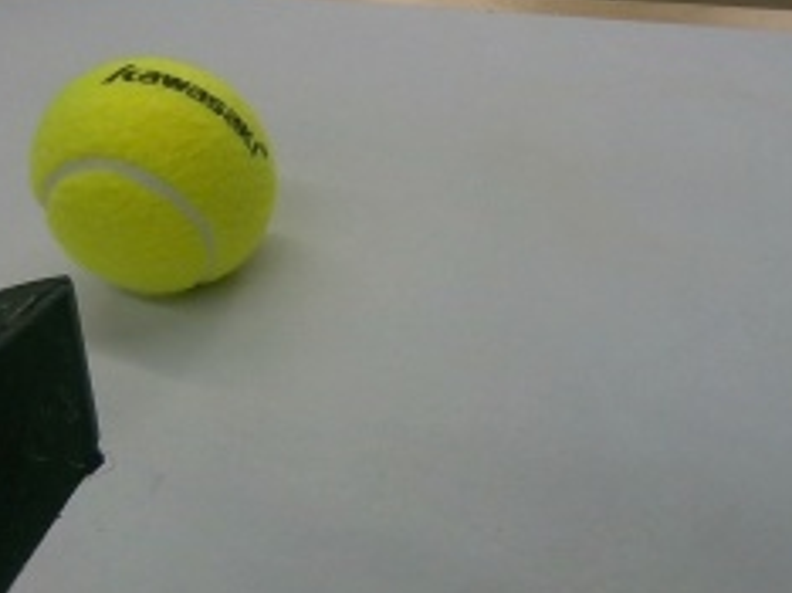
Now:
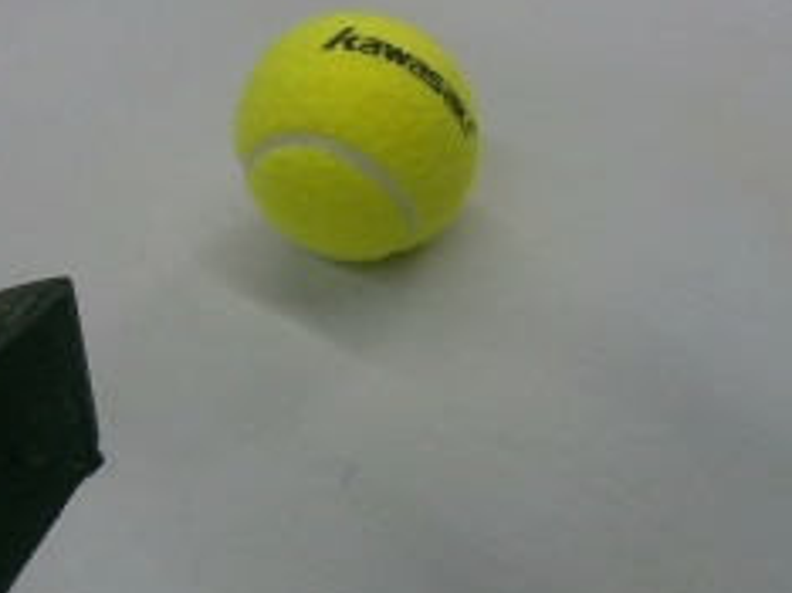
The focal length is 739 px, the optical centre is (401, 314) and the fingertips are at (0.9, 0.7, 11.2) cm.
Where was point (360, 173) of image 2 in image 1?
[147, 188]
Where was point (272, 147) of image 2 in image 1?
[62, 177]
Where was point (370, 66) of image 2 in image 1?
[148, 92]
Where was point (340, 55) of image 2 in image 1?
[119, 87]
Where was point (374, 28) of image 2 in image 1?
[153, 64]
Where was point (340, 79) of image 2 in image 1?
[119, 105]
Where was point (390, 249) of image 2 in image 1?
[197, 277]
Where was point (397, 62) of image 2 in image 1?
[175, 89]
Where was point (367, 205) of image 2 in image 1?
[158, 221]
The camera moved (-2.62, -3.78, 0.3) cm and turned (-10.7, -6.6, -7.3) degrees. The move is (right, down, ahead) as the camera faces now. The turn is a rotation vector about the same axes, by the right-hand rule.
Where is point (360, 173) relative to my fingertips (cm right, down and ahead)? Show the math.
Same point in image 1: (147, 188)
Lens distortion: small
Corrected for the turn = (147, 188) rotated by (10.7, 6.6, 7.3) degrees = (255, 19)
Shift in y = 19 − 173 = -154 px
Pixels from centre = 19 − 314 = -295 px
Depth = (focal length × move down − pixels from centre × move ahead) / shift = (739 × (-3.78) − (-295) × 0.3) / (-154) = (-2793.42 − (-88.5)) / (-154) = -2704.92 / (-154) = 17.6 cm
Right of the camera = (x − centre x) × depth / focal length = (360 − 401) × 17.6 / 739 = -1.0 cm
Down from the camera = (y − centre y) × depth / focal length = (173 − 314) × 17.6 / 739 = -3.4 cm
Offset = (right, down, depth) − fingertips = (-1.0, -3.4, 17.6) − (0.9, 0.7, 11.2) = (-1.9, -4.1, 6.4) cm
Between the fingers? no
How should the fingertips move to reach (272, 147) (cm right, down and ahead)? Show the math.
Same point in image 1: (62, 177)
Lens distortion: small
Corrected for the turn = (62, 177) rotated by (10.7, 6.6, 7.3) degrees = (173, -1)
Shift in y = -1 − 147 = -148 px
Pixels from centre = -1 − 314 = -315 px
Depth = (focal length × move down − pixels from centre × move ahead) / shift = (739 × (-3.78) − (-315) × 0.3) / (-148) = (-2793.42 − (-94.5)) / (-148) = -2698.92 / (-148) = 18.2 cm
Right of the camera = (x − centre x) × depth / focal length = (272 − 401) × 18.2 / 739 = -3.2 cm
Down from the camera = (y − centre y) × depth / focal length = (147 − 314) × 18.2 / 739 = -4.1 cm
Offset = (right, down, depth) − fingertips = (-3.2, -4.1, 18.2) − (0.9, 0.7, 11.2) = (-4.1, -4.8, 7.0) cm
Between the fingers? no
